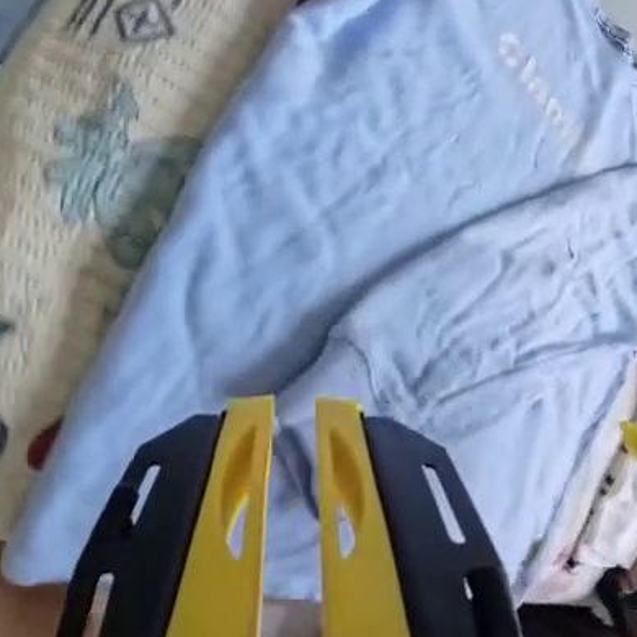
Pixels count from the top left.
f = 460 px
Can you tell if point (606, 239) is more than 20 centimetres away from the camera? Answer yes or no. yes
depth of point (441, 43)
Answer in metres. approximately 0.298 metres
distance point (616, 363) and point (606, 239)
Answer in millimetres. approximately 161 millimetres
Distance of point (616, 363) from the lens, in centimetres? approximately 50.4 centimetres
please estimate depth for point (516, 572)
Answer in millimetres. approximately 489 millimetres
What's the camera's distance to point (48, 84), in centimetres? approximately 20.6 centimetres
